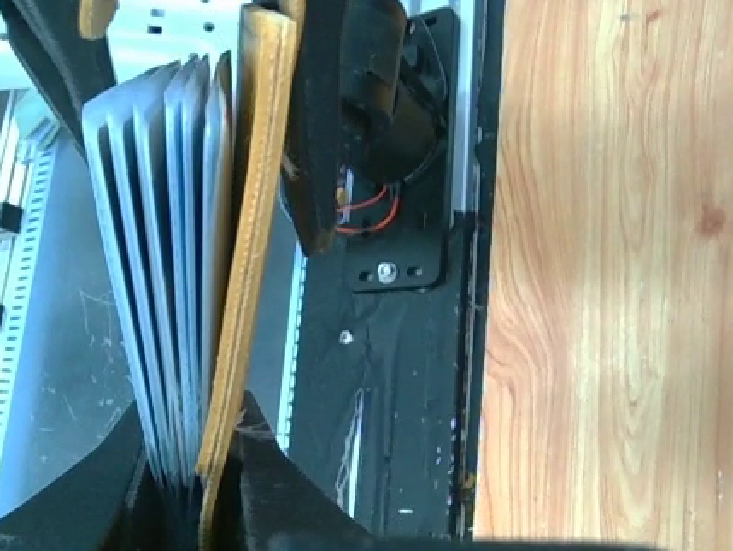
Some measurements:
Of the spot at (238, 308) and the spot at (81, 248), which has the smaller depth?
spot at (238, 308)
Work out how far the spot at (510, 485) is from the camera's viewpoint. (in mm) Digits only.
419
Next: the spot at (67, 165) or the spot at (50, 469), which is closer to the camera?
spot at (50, 469)
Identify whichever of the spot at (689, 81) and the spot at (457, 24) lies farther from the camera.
spot at (457, 24)
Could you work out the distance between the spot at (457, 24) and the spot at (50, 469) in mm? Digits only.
491
